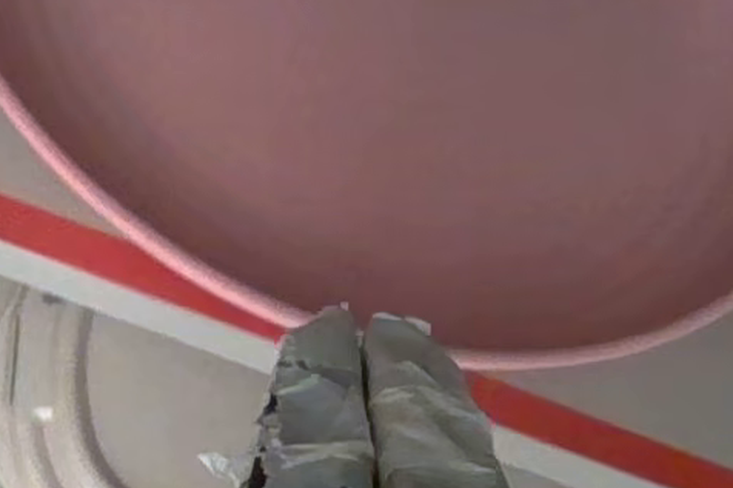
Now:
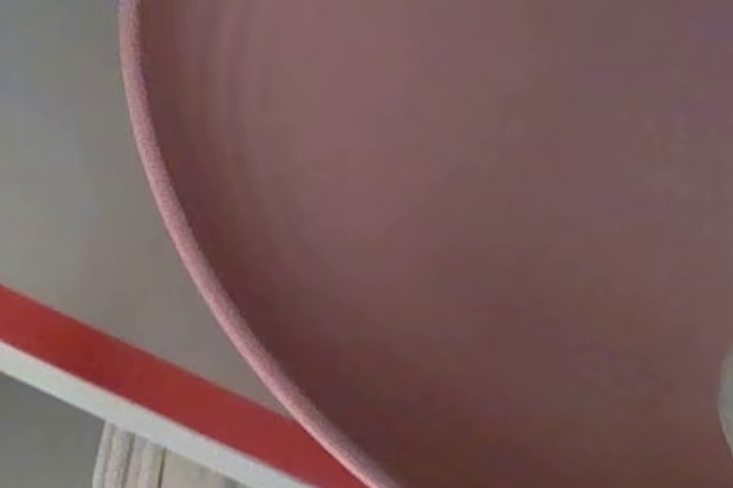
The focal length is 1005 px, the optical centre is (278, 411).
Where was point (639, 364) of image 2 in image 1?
[405, 163]
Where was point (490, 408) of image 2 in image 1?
[273, 205]
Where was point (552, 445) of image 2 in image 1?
[329, 233]
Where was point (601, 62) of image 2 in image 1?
out of view
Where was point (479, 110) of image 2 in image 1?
out of view
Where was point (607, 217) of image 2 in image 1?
[373, 42]
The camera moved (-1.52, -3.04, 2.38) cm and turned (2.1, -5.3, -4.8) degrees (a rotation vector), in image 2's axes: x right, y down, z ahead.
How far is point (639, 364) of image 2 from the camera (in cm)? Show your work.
Match in image 1: (405, 163)
Lens distortion: small
Corrected for the turn = (405, 163) rotated by (-2.1, 5.3, 4.8) degrees = (518, 213)
Disparity in y = 213 - 364 = -151 px
Pixels from centre = 213 - 411 = -198 px
Depth = (focal length * move down - pixels from centre * move ahead) / disparity = (1005 * (-3.04) - (-198) * 2.38) / (-151) = (-3055.2 - (-471.24)) / (-151) = -2583.96 / (-151) = 17.1 cm
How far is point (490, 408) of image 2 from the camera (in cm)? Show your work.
Match in image 1: (273, 205)
Lens distortion: small
Corrected for the turn = (273, 205) rotated by (-2.1, 5.3, 4.8) degrees = (382, 246)
Disparity in y = 246 - 408 = -162 px
Pixels from centre = 246 - 411 = -165 px
Depth = (focal length * move down - pixels from centre * move ahead) / disparity = (1005 * (-3.04) - (-165) * 2.38) / (-162) = (-3055.2 - (-392.7)) / (-162) = -2662.5 / (-162) = 16.4 cm
